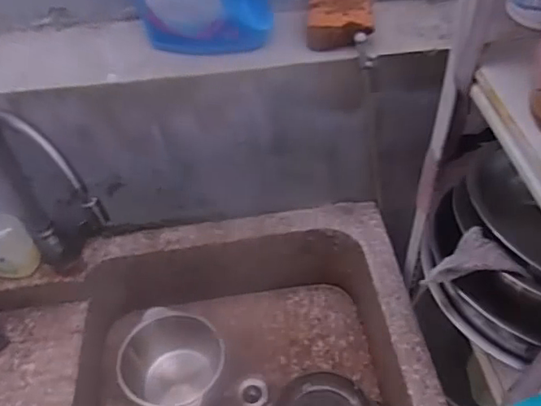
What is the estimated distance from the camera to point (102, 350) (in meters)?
1.032

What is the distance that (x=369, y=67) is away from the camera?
2.631ft

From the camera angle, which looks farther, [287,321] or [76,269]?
[287,321]

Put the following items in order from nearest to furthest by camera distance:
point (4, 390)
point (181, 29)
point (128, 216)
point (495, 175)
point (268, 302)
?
1. point (495, 175)
2. point (181, 29)
3. point (4, 390)
4. point (128, 216)
5. point (268, 302)

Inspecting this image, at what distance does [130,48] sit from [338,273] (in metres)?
0.525

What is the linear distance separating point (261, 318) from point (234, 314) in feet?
0.179

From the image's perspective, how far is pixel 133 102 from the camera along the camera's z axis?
814 millimetres

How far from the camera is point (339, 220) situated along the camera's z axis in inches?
39.61

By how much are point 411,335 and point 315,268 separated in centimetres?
24.8

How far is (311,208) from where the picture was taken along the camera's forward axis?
3.325ft

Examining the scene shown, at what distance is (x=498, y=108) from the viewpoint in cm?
56.1

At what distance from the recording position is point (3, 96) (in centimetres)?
78.4

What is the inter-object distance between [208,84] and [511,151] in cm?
44.1

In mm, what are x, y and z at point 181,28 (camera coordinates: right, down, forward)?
(-123, -243, 772)

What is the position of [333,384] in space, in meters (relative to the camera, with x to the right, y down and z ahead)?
(0.112, 0.325, 0.957)

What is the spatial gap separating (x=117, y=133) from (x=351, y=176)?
40.7cm

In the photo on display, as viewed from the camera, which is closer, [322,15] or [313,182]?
[322,15]

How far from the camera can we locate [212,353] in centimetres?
100.3

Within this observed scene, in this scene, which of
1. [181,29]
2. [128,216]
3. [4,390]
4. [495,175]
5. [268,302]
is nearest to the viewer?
[495,175]

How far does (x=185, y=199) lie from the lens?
98.6cm

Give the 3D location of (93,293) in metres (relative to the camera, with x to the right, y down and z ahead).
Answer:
(-0.332, 0.170, 1.026)

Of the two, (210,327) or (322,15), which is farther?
(210,327)

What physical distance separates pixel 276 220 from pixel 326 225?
9.5cm
